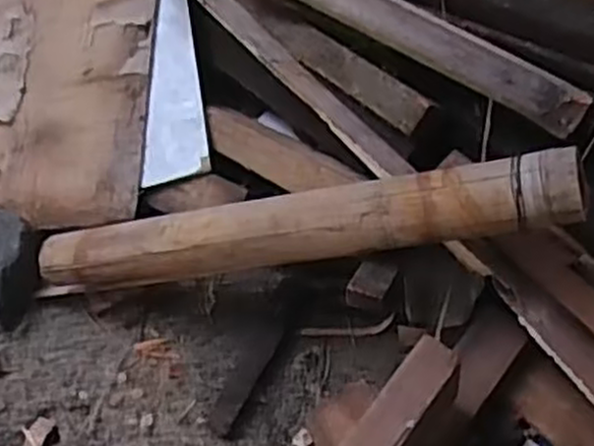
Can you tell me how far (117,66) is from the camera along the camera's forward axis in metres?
0.92

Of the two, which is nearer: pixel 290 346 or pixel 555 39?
pixel 555 39

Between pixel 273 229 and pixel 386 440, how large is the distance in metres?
0.22

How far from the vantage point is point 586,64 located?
70.6 cm

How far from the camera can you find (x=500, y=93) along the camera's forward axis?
722 millimetres

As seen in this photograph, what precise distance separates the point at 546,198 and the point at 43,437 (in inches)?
20.88

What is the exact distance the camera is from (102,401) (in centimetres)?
80.0

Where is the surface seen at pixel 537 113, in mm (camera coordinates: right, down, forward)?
(221, -101, 707)

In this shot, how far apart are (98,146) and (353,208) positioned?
14.09 inches

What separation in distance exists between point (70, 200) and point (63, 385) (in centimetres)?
20.4

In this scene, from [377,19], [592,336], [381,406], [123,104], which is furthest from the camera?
[123,104]

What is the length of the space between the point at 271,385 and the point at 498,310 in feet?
0.78

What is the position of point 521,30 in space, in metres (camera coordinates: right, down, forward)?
(0.212, -0.182, 0.724)

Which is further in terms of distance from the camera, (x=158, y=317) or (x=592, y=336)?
(x=158, y=317)

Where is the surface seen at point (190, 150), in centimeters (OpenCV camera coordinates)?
(-11.7, -8.0, 87.7)

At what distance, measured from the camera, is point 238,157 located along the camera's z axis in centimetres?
85.8

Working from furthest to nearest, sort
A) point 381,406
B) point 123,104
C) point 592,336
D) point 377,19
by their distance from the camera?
point 123,104 → point 377,19 → point 592,336 → point 381,406

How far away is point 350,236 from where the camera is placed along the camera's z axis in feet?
2.24

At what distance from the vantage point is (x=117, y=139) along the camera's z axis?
89.9 centimetres

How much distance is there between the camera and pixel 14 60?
958mm

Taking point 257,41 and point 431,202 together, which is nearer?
point 431,202

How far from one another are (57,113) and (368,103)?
371 millimetres

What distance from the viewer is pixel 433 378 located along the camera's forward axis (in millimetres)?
611
